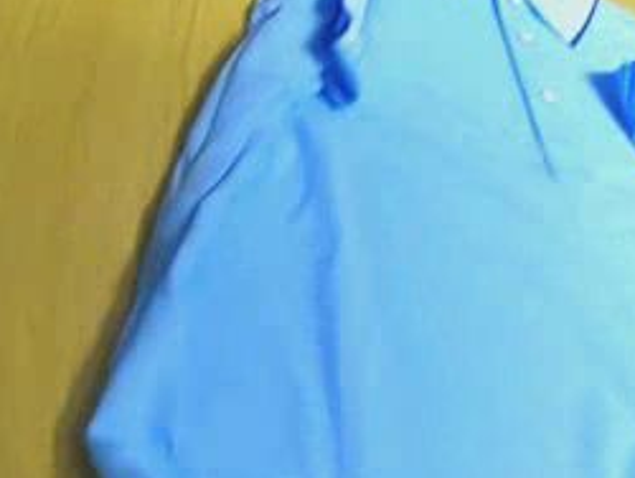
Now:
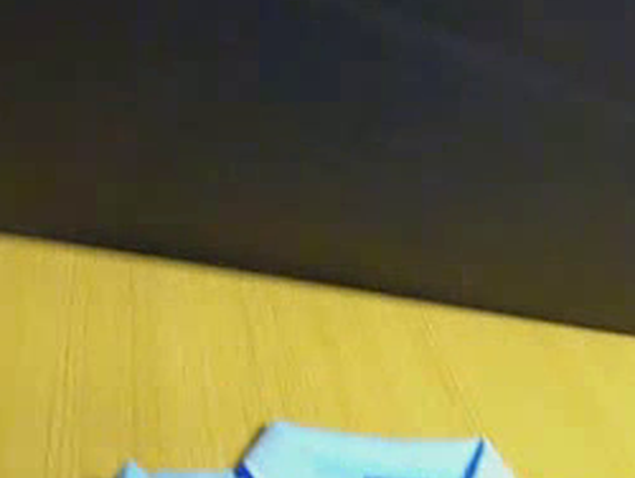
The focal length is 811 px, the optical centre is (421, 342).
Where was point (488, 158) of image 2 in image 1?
out of view
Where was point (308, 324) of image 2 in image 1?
out of view
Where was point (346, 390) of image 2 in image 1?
out of view
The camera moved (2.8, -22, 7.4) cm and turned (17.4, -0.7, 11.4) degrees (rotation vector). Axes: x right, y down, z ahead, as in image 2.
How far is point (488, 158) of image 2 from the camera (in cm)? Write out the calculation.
Same point in image 1: out of view, so can't triangulate
Depth: about 48.2 cm
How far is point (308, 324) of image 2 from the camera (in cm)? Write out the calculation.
Same point in image 1: out of view, so can't triangulate
Depth: about 56.2 cm
